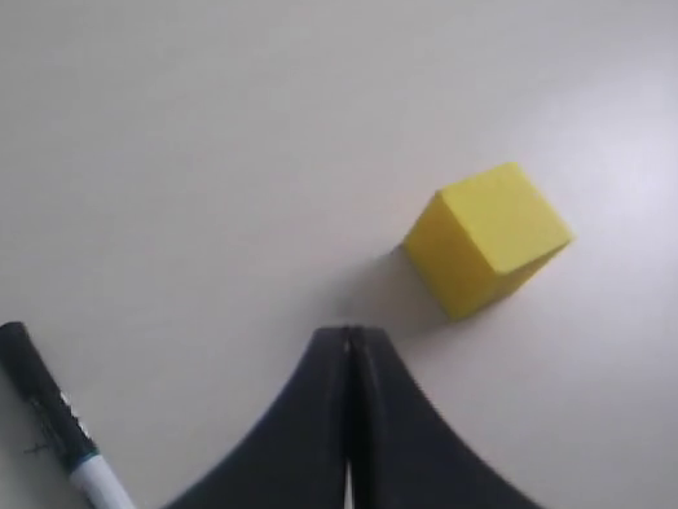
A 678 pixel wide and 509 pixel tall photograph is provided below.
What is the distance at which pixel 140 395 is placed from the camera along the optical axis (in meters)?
0.309

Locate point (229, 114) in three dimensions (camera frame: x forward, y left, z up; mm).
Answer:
(402, 70, 89)

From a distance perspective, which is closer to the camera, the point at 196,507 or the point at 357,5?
the point at 196,507

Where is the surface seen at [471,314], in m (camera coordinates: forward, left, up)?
(0.373, -0.077, -0.034)

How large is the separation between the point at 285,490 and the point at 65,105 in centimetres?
36.3

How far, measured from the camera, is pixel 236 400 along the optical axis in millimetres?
318

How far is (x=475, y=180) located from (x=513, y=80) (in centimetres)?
17.9

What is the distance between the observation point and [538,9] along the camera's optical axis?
21.24 inches

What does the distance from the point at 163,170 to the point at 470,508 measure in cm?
33.4

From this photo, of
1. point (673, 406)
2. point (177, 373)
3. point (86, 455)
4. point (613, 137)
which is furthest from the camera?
point (613, 137)

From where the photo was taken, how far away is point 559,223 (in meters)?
0.341

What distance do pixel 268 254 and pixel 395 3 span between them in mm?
259

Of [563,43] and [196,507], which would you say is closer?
[196,507]

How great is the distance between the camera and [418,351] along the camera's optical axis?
0.353 meters

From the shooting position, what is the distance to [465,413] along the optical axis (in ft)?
1.125

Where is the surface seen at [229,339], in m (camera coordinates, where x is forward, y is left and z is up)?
(0.332, 0.056, -0.043)

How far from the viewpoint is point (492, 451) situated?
337mm

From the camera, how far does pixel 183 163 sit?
376 mm

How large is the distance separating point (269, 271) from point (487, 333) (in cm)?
12.9

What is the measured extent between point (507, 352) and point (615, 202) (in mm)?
156

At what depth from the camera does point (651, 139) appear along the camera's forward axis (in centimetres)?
48.8

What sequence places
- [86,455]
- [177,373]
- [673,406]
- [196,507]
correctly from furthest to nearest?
[673,406]
[177,373]
[86,455]
[196,507]

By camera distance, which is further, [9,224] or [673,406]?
[673,406]
